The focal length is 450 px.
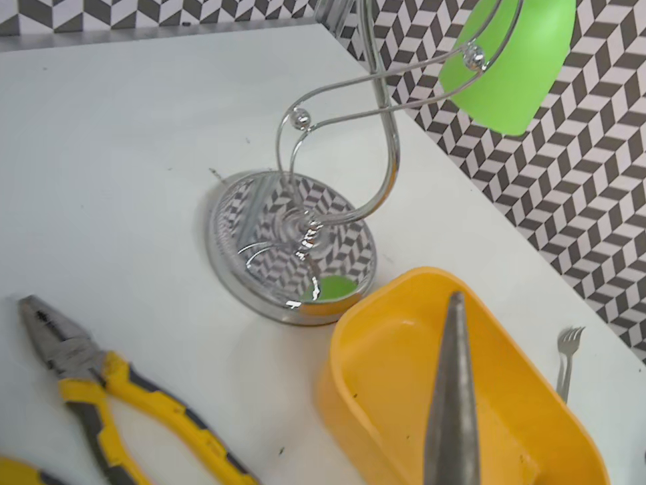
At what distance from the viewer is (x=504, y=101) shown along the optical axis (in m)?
0.308

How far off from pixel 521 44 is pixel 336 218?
207 millimetres

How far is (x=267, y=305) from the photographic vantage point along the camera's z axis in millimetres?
377

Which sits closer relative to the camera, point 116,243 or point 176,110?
point 116,243

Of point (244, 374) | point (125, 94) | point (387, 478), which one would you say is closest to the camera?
point (387, 478)

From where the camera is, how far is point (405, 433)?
35.5 cm

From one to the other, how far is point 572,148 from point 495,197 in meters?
0.136

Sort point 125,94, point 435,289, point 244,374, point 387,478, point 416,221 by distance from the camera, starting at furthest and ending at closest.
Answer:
point 416,221 → point 125,94 → point 435,289 → point 244,374 → point 387,478

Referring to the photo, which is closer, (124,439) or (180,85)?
(124,439)

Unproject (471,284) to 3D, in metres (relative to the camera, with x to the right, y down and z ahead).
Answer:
(0.174, 0.046, 0.491)

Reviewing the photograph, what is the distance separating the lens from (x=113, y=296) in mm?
351

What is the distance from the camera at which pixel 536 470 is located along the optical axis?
36.0 cm

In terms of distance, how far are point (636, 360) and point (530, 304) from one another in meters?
0.190

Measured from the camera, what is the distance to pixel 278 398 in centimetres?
34.3

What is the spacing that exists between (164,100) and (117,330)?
23.6 cm

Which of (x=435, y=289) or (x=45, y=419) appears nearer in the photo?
(x=45, y=419)

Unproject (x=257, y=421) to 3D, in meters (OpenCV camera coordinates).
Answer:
(-0.041, 0.118, 0.330)

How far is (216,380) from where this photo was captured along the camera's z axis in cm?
33.7

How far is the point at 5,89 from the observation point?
1.412ft

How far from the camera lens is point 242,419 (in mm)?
327

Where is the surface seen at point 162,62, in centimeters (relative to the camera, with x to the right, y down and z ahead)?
(-15.5, -17.2, 51.8)

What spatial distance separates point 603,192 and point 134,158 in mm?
554

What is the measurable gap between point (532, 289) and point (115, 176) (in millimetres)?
460
